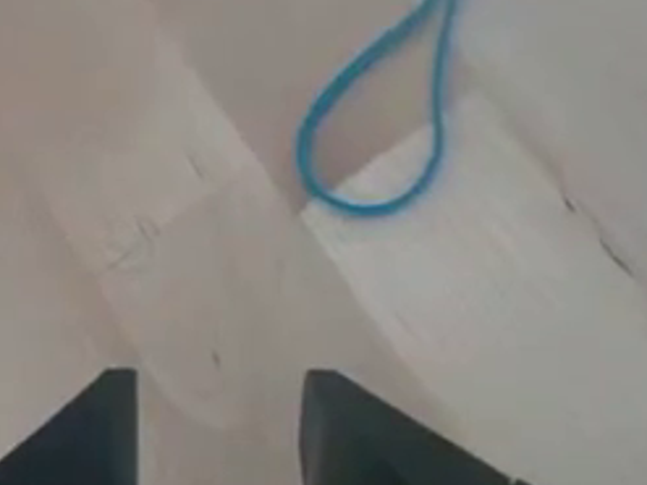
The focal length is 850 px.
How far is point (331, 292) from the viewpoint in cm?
18.6

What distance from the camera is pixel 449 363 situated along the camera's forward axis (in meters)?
0.182

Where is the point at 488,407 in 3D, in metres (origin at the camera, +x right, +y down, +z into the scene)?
(0.032, 0.033, 0.179)

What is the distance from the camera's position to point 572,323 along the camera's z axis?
182 millimetres

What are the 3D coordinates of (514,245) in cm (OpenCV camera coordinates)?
(3.7, 0.1, 18.6)

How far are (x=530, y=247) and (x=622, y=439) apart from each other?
41 millimetres

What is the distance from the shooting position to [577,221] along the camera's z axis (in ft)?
0.609

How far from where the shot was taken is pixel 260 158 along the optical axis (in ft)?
0.635

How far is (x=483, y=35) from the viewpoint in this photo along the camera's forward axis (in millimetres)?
195

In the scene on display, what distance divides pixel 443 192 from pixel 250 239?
0.138 feet

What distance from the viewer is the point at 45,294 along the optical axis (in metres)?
0.191

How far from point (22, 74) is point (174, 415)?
0.092m

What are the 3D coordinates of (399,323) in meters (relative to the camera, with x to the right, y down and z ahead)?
(0.015, 0.017, 0.184)

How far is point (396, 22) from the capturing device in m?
0.197

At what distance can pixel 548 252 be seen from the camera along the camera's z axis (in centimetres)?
18.5

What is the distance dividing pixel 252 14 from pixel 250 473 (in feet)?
0.341

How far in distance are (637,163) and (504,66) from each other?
3.3 cm

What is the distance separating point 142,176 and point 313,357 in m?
0.057
